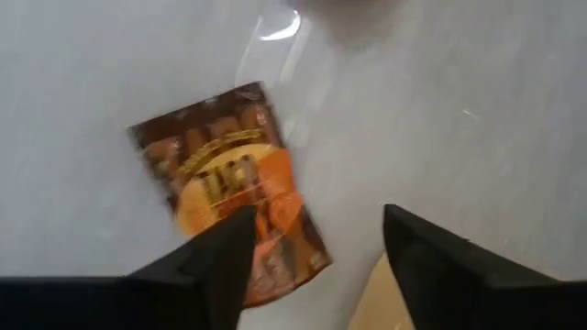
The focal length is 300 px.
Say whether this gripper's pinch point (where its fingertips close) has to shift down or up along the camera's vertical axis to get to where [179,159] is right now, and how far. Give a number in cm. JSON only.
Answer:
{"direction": "up", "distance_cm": 2.4}

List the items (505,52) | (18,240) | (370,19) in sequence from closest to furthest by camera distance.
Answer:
(18,240)
(370,19)
(505,52)

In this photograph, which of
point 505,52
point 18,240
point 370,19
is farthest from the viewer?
point 505,52

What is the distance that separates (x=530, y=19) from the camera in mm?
224

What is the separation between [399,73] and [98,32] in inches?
7.06

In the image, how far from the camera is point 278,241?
0.18 m

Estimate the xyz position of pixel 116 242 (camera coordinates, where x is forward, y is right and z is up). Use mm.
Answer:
(168, -102, -43)

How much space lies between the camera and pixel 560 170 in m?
0.25

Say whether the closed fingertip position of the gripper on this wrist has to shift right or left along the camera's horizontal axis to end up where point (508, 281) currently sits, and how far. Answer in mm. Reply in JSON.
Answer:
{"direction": "right", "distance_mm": 30}

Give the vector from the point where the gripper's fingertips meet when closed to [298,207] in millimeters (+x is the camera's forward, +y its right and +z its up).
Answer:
(78, -8, -6)

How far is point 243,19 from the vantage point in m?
0.17

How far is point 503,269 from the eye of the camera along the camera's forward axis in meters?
0.06

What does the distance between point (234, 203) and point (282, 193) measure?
1.15 inches

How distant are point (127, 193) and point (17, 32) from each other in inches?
3.71

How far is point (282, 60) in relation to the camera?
0.586ft

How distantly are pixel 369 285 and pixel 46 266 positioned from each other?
0.19 meters

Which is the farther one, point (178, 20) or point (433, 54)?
point (433, 54)

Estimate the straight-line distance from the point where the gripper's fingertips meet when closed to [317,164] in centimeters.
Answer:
8.6

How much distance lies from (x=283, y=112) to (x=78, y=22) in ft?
0.38

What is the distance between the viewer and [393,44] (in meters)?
0.20

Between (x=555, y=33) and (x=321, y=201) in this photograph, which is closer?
(x=321, y=201)

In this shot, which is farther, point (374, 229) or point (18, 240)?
point (374, 229)

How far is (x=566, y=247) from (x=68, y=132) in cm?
38.9

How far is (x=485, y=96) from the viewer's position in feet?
0.73

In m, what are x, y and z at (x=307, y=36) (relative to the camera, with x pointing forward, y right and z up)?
(0.181, 0.007, 0.080)

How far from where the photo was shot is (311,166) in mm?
191

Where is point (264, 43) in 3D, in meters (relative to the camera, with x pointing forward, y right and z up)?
(0.175, -0.018, 0.073)
